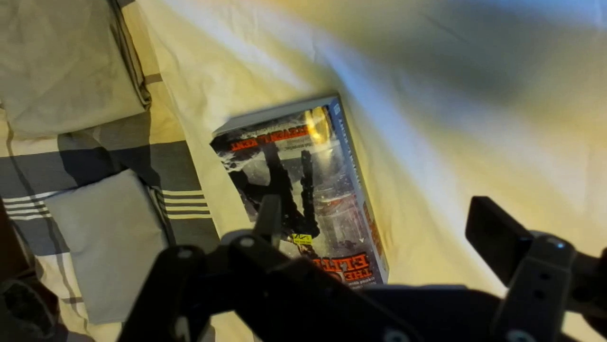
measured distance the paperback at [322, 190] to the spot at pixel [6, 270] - 182.9 centimeters.
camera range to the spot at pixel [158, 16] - 29.3 centimeters.
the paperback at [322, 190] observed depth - 26.9 centimeters.
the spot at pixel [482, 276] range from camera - 26.6 centimeters.
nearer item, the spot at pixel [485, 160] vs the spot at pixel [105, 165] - The spot at pixel [485, 160].
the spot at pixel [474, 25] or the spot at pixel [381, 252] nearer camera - The spot at pixel [474, 25].
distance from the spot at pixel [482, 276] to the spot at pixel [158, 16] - 33.5 centimeters.
